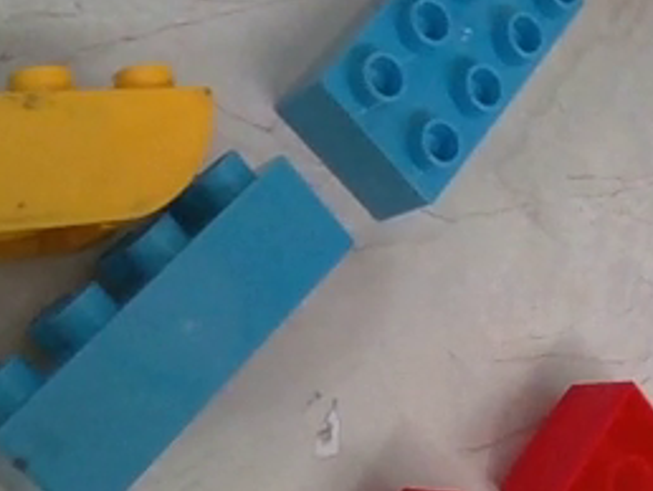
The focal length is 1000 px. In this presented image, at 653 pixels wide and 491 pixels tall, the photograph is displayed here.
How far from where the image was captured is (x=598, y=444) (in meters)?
0.200

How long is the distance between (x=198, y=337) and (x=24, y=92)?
4.2cm

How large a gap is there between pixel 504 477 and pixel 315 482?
4.7 centimetres

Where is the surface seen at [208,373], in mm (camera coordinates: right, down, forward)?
(-18, 19, 150)

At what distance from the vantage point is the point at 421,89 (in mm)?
193

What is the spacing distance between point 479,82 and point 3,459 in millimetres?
114

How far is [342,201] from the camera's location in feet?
0.668

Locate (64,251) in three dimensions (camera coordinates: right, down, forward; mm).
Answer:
(-44, 1, 172)

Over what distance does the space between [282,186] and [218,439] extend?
51 millimetres

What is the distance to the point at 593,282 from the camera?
0.766 feet

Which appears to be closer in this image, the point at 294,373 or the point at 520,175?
the point at 294,373

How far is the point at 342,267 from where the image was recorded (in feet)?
0.660

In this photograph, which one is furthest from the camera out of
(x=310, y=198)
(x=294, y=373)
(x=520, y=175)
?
(x=520, y=175)

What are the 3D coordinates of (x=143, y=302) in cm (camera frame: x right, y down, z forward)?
(-2.7, 0.9, 14.7)

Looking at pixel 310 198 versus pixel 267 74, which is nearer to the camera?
pixel 310 198

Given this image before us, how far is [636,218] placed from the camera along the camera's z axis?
0.243 m

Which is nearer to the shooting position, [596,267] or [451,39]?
[451,39]

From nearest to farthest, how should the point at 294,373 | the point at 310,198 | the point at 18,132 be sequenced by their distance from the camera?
the point at 18,132 < the point at 310,198 < the point at 294,373

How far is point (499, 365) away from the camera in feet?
0.709

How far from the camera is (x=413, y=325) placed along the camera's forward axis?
20.7cm

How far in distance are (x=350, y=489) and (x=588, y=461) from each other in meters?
0.050

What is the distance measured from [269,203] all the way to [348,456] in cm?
6.1

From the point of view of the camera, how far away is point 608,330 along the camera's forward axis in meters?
0.234
